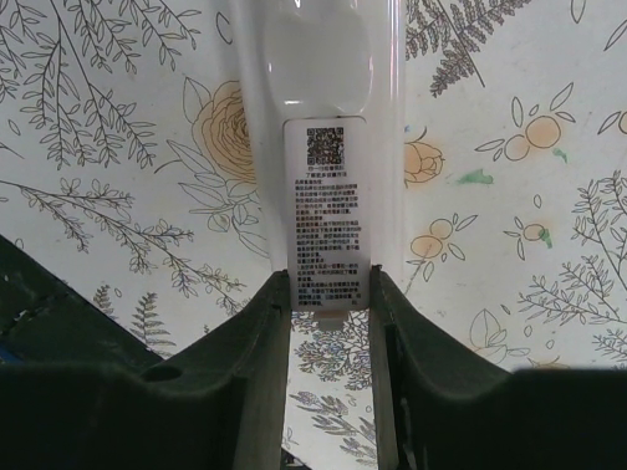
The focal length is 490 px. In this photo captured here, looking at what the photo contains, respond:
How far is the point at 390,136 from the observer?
154 millimetres

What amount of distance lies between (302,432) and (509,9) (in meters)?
0.23

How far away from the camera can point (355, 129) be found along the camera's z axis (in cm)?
13.9

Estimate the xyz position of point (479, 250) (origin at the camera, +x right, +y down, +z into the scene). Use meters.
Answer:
(0.067, 0.006, 0.194)

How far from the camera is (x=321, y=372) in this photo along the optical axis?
0.24 meters

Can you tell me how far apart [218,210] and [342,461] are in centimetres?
18.7

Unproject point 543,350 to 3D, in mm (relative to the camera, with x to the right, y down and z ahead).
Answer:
(109, 55, 228)

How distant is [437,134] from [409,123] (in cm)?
1.1

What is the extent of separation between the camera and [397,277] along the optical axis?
7.94 inches

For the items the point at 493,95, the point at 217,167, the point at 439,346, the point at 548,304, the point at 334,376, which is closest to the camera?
the point at 439,346

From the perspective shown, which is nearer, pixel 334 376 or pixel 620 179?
pixel 620 179

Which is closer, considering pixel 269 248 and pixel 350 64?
pixel 350 64

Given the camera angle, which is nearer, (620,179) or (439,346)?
(439,346)

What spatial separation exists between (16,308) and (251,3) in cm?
18.6

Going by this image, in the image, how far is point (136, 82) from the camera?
160 mm

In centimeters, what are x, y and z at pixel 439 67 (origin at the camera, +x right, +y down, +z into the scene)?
(4.0, -5.3, 15.1)

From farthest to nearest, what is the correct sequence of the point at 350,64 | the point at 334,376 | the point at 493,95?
the point at 334,376 > the point at 493,95 > the point at 350,64

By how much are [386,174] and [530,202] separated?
5.9 centimetres

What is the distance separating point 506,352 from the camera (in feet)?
0.75

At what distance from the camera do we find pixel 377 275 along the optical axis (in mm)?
137

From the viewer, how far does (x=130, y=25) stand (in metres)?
0.15

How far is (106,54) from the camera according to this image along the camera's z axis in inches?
6.09

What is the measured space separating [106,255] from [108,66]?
0.08m
